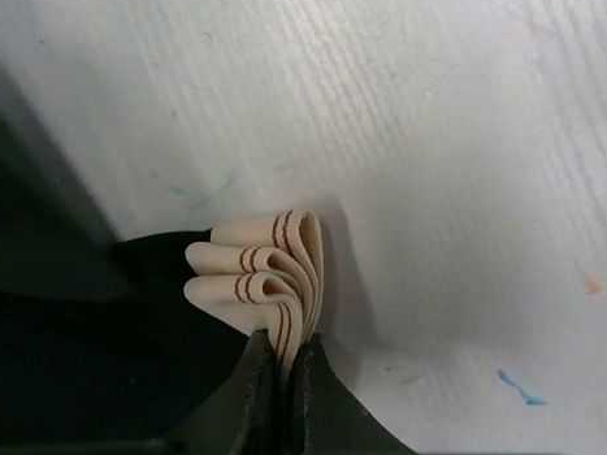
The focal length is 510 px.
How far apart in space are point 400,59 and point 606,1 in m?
0.047

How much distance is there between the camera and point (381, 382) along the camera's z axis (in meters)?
0.154

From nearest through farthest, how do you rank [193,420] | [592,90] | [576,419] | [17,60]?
1. [193,420]
2. [592,90]
3. [576,419]
4. [17,60]

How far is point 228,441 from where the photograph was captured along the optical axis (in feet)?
0.239

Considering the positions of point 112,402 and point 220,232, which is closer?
point 220,232

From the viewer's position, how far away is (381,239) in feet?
0.467

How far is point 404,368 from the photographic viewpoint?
151 mm

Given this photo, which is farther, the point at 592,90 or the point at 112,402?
the point at 112,402

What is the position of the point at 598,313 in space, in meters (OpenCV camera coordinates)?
(0.078, 0.023, 0.130)

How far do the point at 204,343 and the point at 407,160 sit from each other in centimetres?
8.5

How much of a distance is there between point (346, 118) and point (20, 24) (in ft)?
0.342

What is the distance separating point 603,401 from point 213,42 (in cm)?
14.7

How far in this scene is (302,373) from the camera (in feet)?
0.346

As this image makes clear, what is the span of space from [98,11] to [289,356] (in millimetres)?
112

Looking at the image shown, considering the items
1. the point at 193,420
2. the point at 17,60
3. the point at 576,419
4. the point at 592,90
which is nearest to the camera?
the point at 193,420

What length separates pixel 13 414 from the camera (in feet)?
0.617

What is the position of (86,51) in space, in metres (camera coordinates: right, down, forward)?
(-0.064, -0.052, 0.154)

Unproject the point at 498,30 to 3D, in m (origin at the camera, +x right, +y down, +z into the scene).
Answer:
(0.046, -0.047, 0.120)

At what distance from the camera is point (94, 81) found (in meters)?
0.156

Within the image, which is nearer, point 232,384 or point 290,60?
point 232,384

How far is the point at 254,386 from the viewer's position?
0.322 feet

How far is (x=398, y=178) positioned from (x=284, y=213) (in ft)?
0.107

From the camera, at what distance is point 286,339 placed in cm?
13.1
